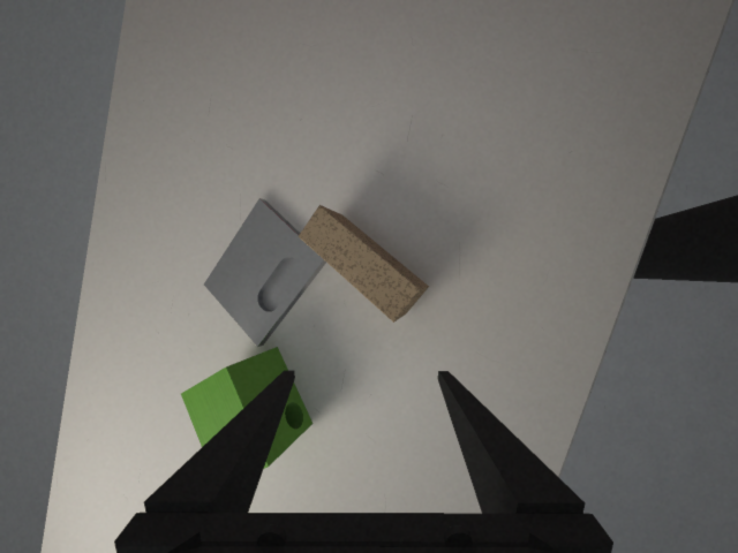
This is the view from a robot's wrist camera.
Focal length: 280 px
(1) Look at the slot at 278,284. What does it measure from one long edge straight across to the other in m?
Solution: 0.025 m
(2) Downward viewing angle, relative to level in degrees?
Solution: 71 deg
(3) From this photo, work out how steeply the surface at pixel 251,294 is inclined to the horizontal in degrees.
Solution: 1 deg
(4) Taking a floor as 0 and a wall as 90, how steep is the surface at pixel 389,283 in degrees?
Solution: 0 deg
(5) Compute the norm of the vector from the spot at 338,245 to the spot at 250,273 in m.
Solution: 0.115 m
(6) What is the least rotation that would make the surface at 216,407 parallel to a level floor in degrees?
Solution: 0 deg
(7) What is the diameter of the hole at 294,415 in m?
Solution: 0.022 m
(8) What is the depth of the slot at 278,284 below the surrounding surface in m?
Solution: 0.006 m
